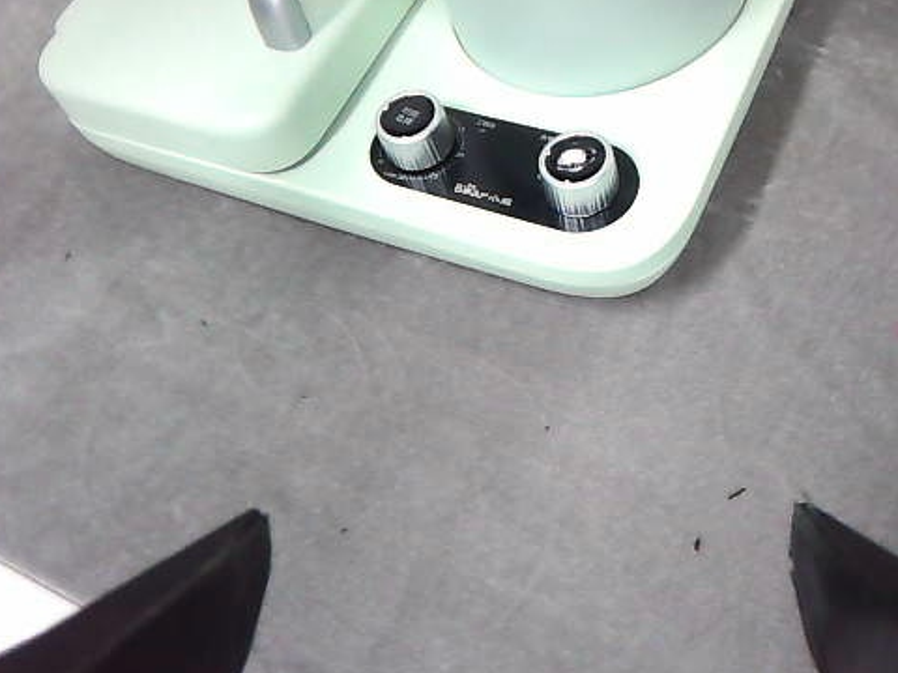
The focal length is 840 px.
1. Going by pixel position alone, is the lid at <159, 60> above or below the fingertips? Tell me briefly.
The lid at <159, 60> appears above the fingertips in the photo.
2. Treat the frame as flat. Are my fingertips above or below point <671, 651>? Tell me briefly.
In the frame, the fingertips are above point <671, 651>.
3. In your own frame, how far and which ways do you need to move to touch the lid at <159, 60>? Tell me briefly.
It's 18.4 centimeters left, 4.6 centimeters up and 33.8 centimeters forward.
